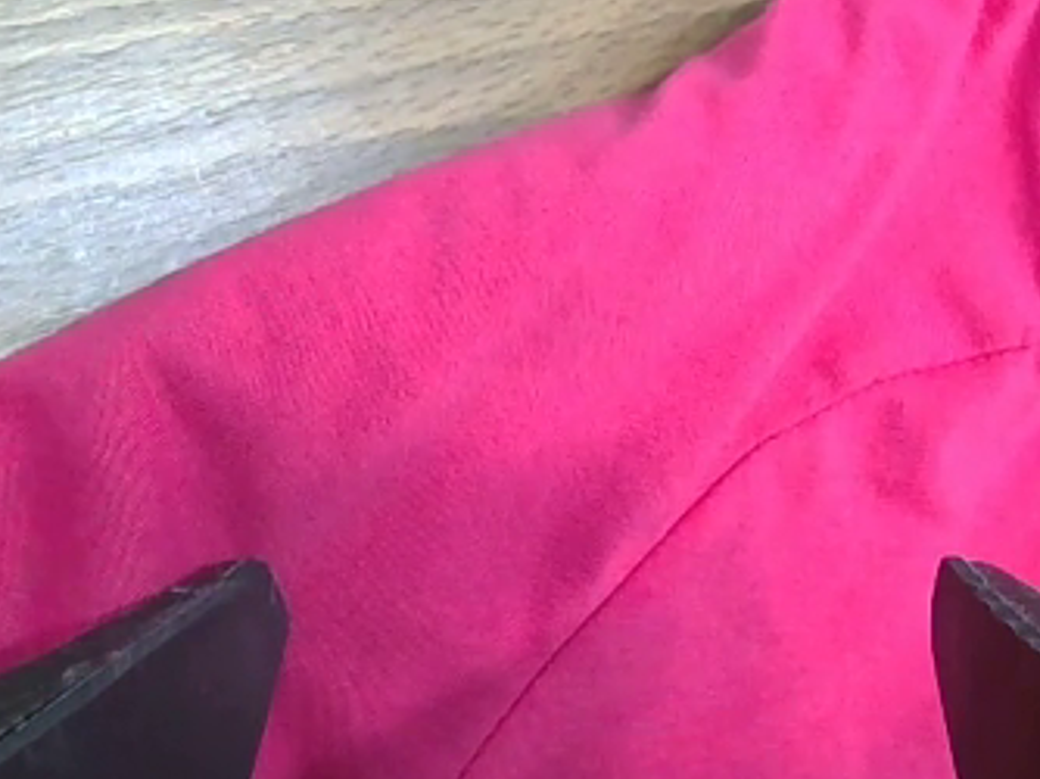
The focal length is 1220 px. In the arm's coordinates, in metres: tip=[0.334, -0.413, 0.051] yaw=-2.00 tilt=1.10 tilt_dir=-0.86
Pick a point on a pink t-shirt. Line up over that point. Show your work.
Pink t-shirt: pixel (602, 428)
Going straight down, the gripper lands at: (501, 580)
Offset right in the picture ≈ 0.016 m
Offset up in the picture ≈ 0.021 m
Picture right, in the arm's axes = (cos(yaw), sin(yaw)) = (cos(-2.00), sin(-2.00)) = (-0.416, -0.909)
Picture up, in the arm's axes = (-sin(yaw), cos(yaw)) = (0.909, -0.416)
Move = offset right * picture right + offset up * picture up = 0.016 * (-0.416, -0.909) + 0.021 * (0.909, -0.416) = (0.012, -0.023) m
Target = tip + move = (0.334, -0.413) + (0.012, -0.023) = (0.346, -0.436) m
Length of the move = sqrt(0.012^2 + (-0.023)^2) = 0.026 m
Already lined up (within 0.02 m)? 0.026 >= 0.02, so no
